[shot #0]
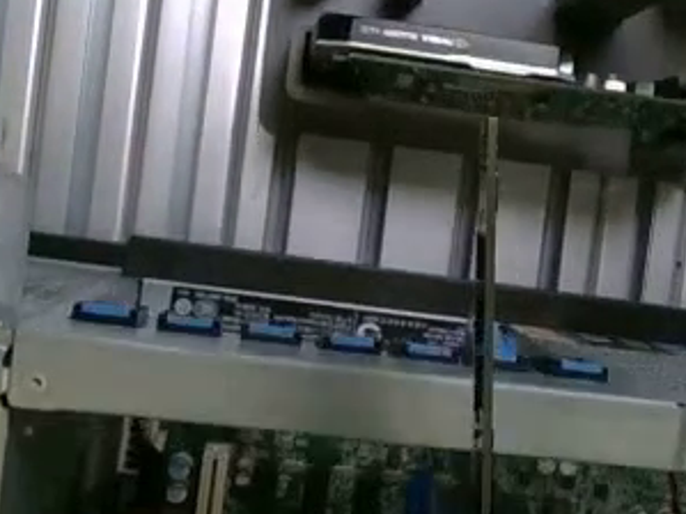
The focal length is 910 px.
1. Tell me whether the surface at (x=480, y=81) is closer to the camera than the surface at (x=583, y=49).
yes
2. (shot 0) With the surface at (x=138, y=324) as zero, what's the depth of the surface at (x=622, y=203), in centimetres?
Roughly 15.9 cm farther from the camera.
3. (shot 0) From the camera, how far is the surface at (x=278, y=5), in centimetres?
37.0 cm, roughly.
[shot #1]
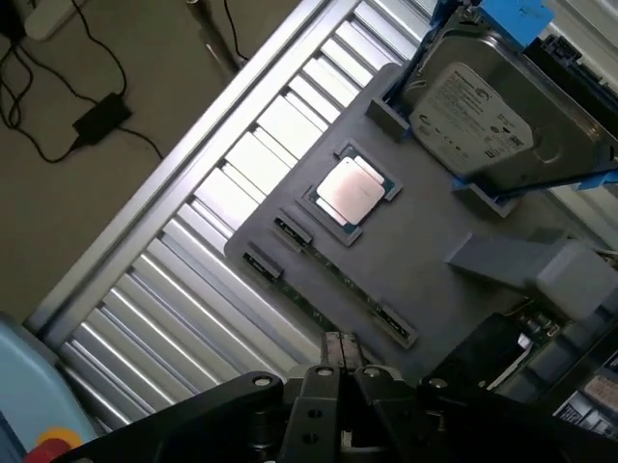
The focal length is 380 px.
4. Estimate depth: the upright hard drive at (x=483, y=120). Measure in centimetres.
About 20.7 cm from the camera.
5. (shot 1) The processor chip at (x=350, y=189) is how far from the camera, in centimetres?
29.1 cm from the camera.
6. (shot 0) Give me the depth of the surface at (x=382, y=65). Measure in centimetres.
Somewhere near 30.5 cm.
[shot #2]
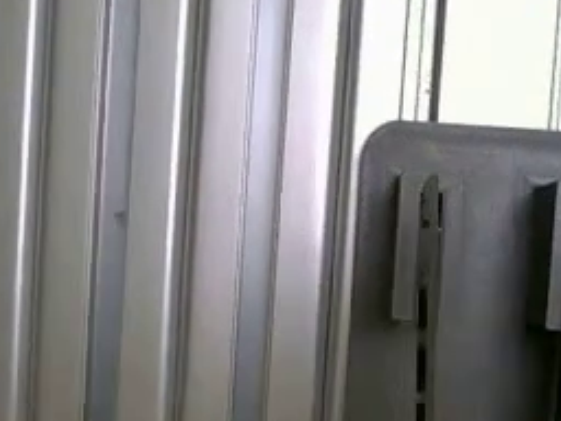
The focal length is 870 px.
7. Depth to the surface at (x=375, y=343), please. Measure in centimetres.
About 22.2 cm from the camera.
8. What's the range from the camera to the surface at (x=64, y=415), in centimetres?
Estimated at 23.2 cm.
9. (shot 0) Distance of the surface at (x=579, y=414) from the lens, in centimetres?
The surface at (x=579, y=414) sits about 21.4 cm away.
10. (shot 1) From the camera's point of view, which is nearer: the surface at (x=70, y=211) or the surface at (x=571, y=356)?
The surface at (x=571, y=356) sits closer.
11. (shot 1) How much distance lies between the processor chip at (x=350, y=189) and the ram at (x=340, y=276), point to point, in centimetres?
Looks like 7.0 cm.
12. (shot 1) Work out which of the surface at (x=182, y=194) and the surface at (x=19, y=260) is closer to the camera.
The surface at (x=182, y=194) is nearer.
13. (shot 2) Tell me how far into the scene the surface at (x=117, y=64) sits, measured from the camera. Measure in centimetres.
Roughly 24.1 cm.
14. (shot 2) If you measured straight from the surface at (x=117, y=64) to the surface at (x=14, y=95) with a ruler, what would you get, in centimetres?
2.8 cm
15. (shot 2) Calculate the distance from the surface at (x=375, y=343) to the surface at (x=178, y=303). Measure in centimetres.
It's about 5.4 cm.
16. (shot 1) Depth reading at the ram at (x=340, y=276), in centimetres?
It's 30.6 cm away.
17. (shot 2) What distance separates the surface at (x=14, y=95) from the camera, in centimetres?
23.9 cm.
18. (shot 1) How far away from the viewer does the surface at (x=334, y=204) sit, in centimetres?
29.2 cm or so.
